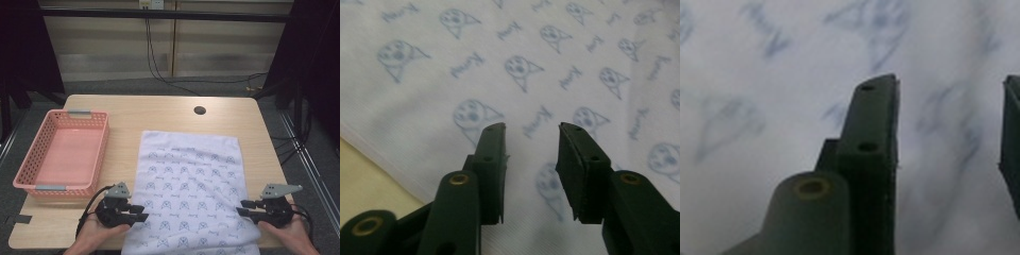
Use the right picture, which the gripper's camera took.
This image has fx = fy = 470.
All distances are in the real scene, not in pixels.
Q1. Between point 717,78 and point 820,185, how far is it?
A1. 4.6 inches

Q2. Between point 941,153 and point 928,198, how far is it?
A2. 0.5 inches

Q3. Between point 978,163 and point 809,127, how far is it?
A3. 2.2 inches

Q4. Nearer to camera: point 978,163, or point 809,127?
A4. point 978,163

